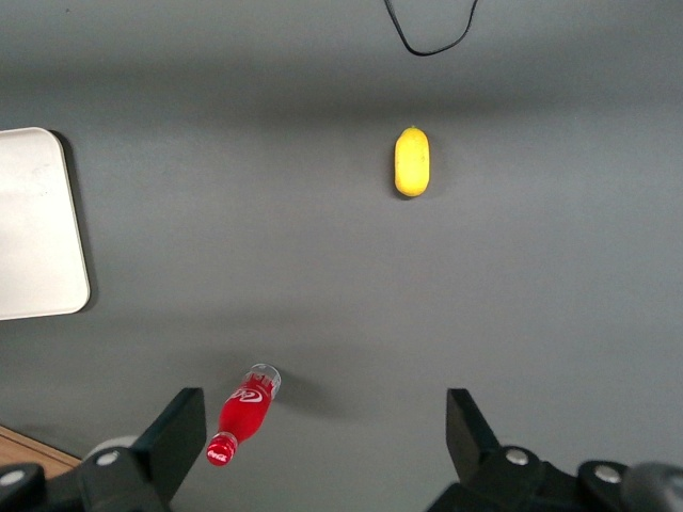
- the surface at column 488, row 24 depth estimate: 528 millimeters.
- range the surface at column 488, row 24 to the surface at column 539, row 115: 131 millimeters.
- the surface at column 178, row 178 depth from viewpoint: 571 millimeters.
- the surface at column 282, row 365 distance to camera: 608 millimeters.
- estimated depth of the surface at column 186, row 230: 580 millimeters.
- est. distance the surface at column 237, row 347 to the surface at column 186, row 230: 179 millimeters.
